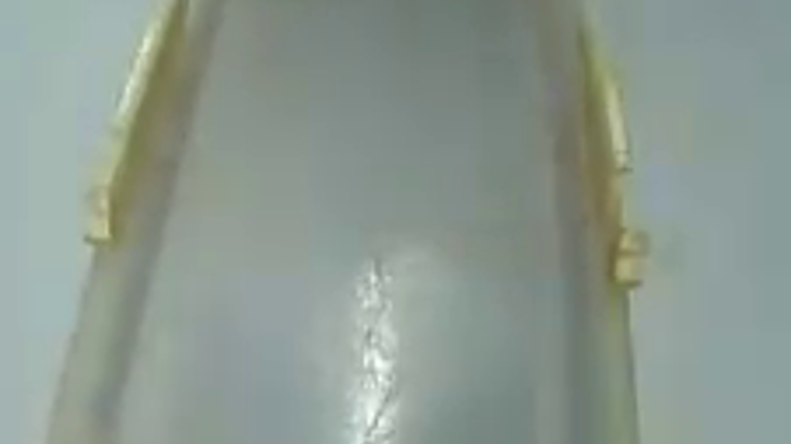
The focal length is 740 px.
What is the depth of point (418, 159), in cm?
17.1
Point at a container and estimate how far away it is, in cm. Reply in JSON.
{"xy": [344, 410], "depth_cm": 14.0}
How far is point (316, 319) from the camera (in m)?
0.15
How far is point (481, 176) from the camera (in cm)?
16.8
